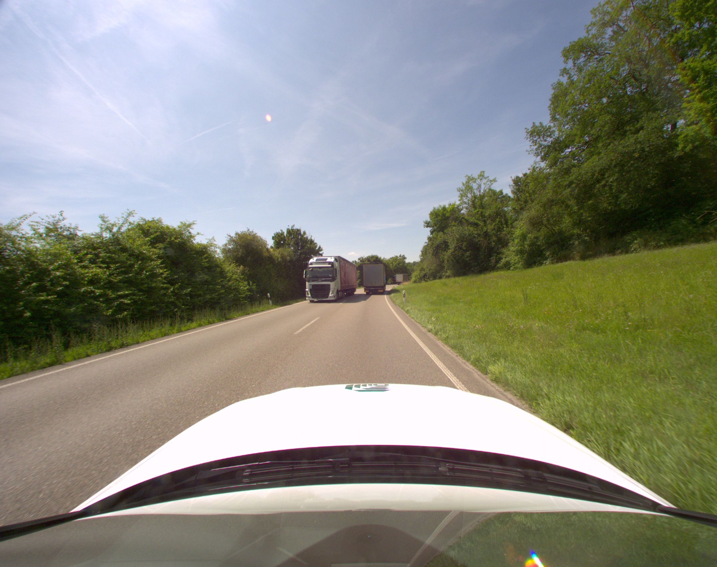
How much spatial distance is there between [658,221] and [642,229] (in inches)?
72.5

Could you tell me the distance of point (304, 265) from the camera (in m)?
34.8

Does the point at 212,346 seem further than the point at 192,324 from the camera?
No

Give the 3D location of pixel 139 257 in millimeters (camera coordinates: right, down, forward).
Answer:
(-9314, -984, 11161)

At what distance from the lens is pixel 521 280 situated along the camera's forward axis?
606 inches

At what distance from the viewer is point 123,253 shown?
35.1 feet

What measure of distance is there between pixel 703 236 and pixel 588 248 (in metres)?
7.47

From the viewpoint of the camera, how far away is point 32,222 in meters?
8.74

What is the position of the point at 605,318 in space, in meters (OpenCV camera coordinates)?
(5.56, 0.84, 6.17)

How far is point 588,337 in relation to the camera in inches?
221

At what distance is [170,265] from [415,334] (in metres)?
12.5

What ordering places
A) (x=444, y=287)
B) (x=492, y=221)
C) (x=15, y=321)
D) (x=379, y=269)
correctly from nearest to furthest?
(x=15, y=321), (x=444, y=287), (x=379, y=269), (x=492, y=221)

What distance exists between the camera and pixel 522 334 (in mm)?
6968

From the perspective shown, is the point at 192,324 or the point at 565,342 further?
the point at 192,324

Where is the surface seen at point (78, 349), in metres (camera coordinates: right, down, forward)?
(-6.55, 1.53, 6.16)

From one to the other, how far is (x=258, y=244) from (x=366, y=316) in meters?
13.3

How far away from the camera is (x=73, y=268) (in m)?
8.39

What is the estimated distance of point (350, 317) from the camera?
39.7ft

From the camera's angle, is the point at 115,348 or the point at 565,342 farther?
the point at 115,348

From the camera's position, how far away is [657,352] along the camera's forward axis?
4.42 meters

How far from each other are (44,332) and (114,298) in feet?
7.47

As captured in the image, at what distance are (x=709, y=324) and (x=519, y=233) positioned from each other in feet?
86.0

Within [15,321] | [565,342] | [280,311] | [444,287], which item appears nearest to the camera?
[565,342]
